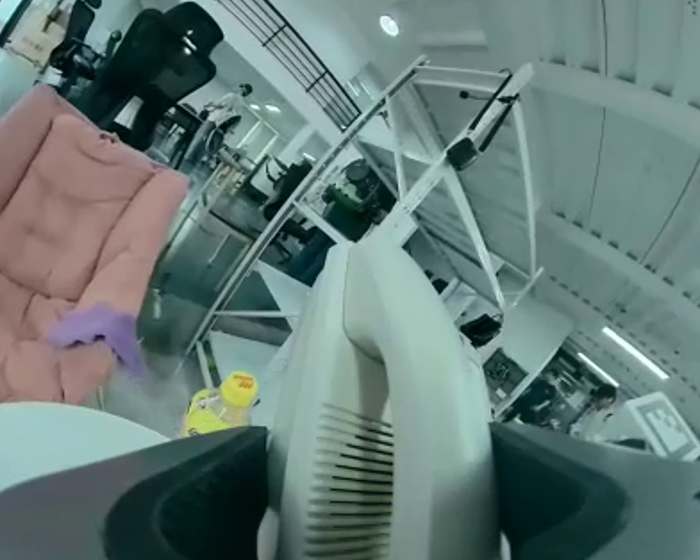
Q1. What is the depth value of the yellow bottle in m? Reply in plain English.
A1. The depth of the yellow bottle is 0.22 m.

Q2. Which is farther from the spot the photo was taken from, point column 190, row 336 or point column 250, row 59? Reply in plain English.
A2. In terms of distance to the camera, between point column 190, row 336 and point column 250, row 59 the larger belongs to point column 250, row 59.

